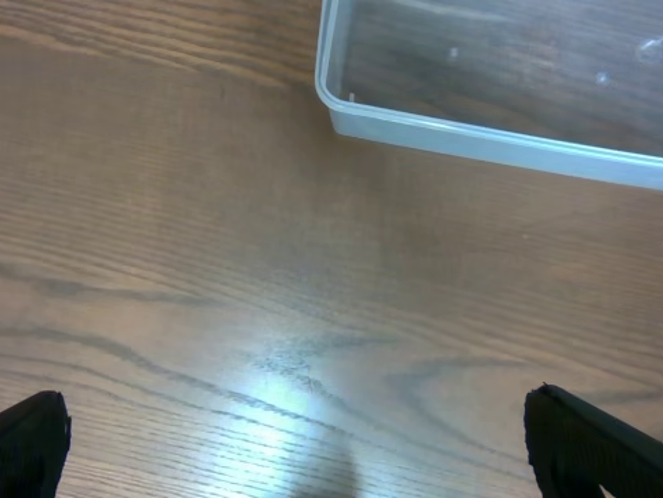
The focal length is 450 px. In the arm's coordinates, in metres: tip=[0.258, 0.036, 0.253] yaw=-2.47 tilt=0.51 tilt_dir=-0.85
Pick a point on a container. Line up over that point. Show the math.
Container: at (589, 89)
Where the gripper would land: (316, 308)
Gap right in the picture ≈ 0.219 m
Gap up in the picture ≈ 0.180 m
Picture right, in the arm's axes = (cos(yaw), sin(yaw)) = (cos(-2.47), sin(-2.47)) = (-0.783, -0.622)
Picture up, in the arm's axes = (-sin(yaw), cos(yaw)) = (0.622, -0.783)
Move = gap right × picture right + gap up × picture up = 0.219 × (-0.783, -0.622) + 0.180 × (0.622, -0.783) = (-0.060, -0.277) m
New position = tip + move = (0.258, 0.036) + (-0.060, -0.277) = (0.198, -0.241) m
Length of the move = √((-0.060)² + (-0.277)²) = 0.283 m
Already lined up (within 0.02 m)? 0.283 ≥ 0.02, so no
